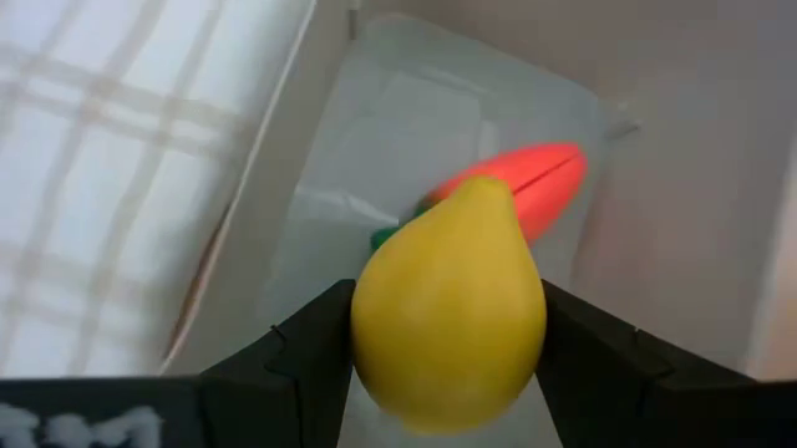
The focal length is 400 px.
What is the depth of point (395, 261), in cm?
8.1
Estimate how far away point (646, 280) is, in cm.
13.8
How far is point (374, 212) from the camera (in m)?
0.164
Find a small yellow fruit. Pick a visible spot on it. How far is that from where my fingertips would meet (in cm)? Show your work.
Where the fingertips would meet: at (439, 293), depth ≈ 10.9 cm
Small yellow fruit: at (448, 312), depth ≈ 7.2 cm
Ahead = object depth - fingertip depth = 7.2 - 10.9 = -3.7 cm
Right of the fingertips ≈ -0.2 cm
Down from the fingertips ≈ -0.3 cm
Distance = √(ahead² + right² + down²) = √((-3.7)² + (-0.2)² + (-0.3)²) = 3.7 cm
